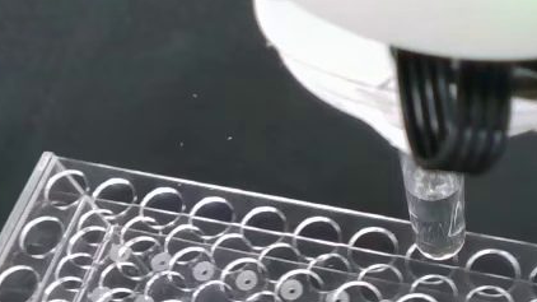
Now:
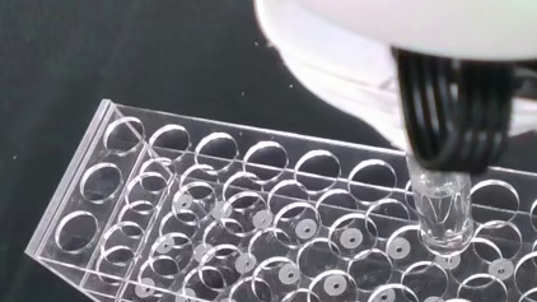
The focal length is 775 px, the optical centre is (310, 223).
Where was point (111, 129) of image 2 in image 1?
[52, 182]
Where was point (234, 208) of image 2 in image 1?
[177, 261]
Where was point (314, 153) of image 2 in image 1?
[261, 209]
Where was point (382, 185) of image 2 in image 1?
[326, 240]
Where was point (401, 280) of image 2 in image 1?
out of view
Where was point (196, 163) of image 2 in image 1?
[140, 216]
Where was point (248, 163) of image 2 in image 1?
[195, 217]
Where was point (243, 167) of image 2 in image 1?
[189, 221]
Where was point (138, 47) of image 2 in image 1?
[75, 98]
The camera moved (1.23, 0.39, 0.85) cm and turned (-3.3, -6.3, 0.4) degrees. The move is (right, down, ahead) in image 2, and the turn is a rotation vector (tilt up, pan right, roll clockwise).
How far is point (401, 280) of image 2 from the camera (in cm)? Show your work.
Match in image 1: out of view, so can't triangulate
Depth by eye ≈ 32.9 cm
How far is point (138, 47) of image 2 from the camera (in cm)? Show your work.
Match in image 1: (75, 98)
Lens distortion: small
With the camera's turn undone = (75, 98) rotated by (3.3, 6.3, -0.4) degrees = (162, 57)
Disparity in x = 162 - 138 = 24 px
Pixels from centre = 162 - 310 = -148 px
Depth = (focal length · move right - pixels from centre · move ahead) / disparity = (775 · 1.23 - (-148) · 0.85) / 24 = (953.25 - (-125.8)) / 24 = 1079.05 / 24 = 45.0 cm
